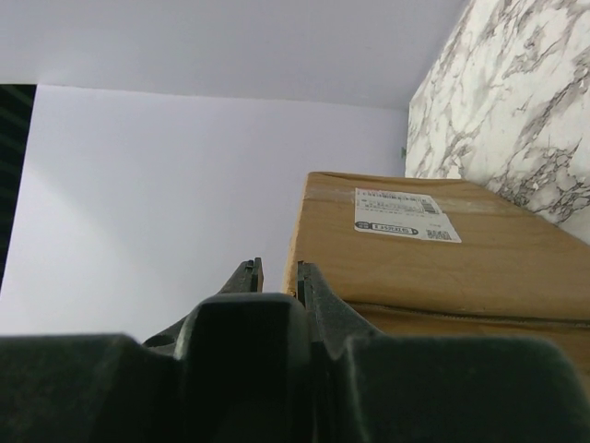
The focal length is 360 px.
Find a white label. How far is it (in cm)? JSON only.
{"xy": [406, 216], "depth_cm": 32.1}
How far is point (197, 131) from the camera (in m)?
0.88
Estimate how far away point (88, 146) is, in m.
0.88
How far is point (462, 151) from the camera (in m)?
0.49
